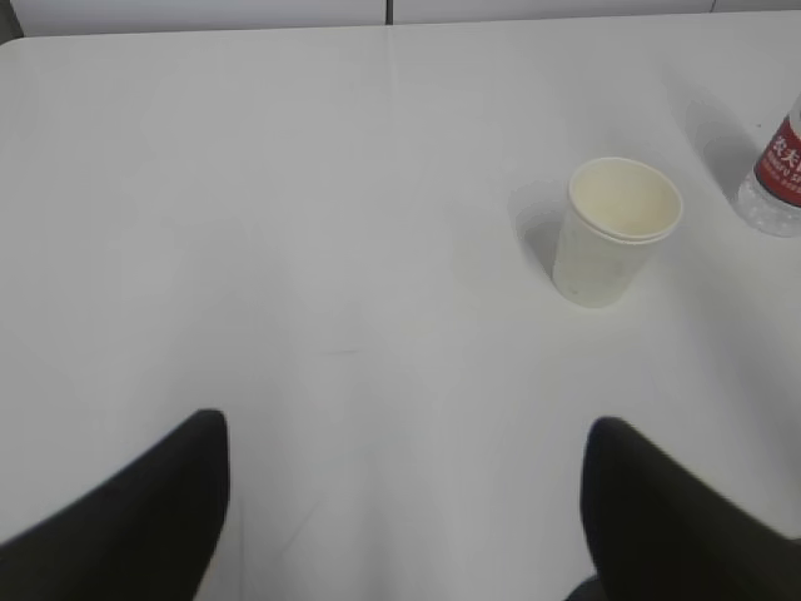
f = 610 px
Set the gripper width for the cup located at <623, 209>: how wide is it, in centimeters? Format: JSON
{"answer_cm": 5.9}

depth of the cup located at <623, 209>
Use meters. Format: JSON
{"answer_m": 0.401}

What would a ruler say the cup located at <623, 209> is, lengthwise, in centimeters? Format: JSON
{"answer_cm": 9.8}

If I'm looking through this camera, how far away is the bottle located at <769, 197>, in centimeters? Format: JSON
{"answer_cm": 46.4}

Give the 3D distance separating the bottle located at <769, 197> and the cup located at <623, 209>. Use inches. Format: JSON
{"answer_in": 5.8}

